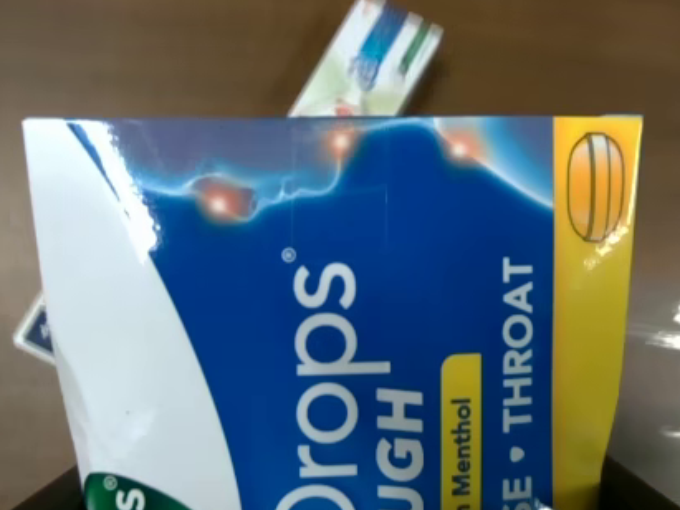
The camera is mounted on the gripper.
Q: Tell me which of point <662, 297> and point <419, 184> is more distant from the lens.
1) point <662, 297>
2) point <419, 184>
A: 1
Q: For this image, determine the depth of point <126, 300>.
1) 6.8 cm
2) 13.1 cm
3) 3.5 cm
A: 1
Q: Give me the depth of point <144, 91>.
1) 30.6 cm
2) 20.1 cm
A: 1
